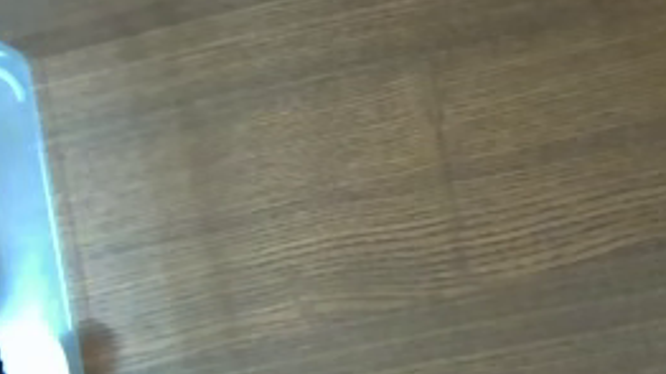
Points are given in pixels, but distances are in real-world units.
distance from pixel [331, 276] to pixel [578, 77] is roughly 138mm
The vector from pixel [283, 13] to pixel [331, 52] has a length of 30mm.
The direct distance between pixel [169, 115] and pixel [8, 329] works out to 118mm.
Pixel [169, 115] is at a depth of 389mm.
